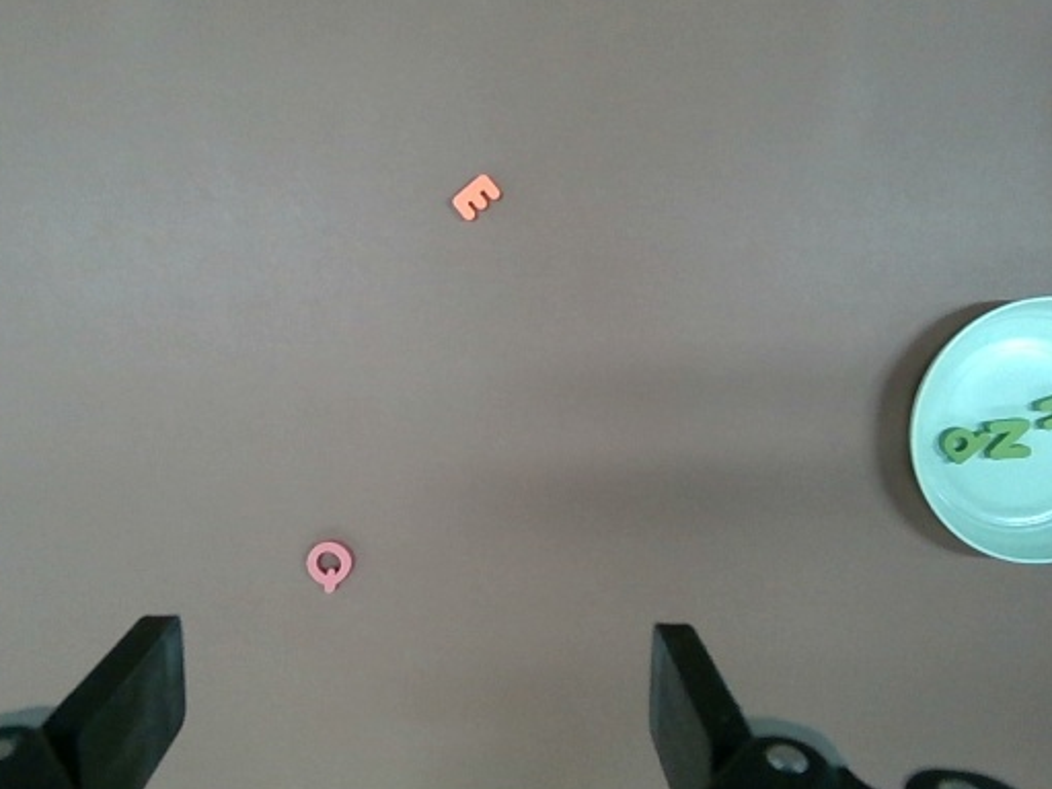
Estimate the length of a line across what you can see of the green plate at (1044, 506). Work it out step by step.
True size ≈ 19.3 cm
Edges: (1015, 303), (1015, 559)
Apparent size = 559 - 303 = 256 px
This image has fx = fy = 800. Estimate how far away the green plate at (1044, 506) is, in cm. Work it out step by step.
Distance = focal length × true size / apparent size = 800 × 19.3 / 256 = 60.3 cm
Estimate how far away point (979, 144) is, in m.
0.589
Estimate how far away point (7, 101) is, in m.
0.568
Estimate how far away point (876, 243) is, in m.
0.593
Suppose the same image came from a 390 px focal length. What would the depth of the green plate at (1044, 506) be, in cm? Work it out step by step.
Distance = focal length × true size / apparent size = 390 × 19.3 / 256 = 29.4 cm
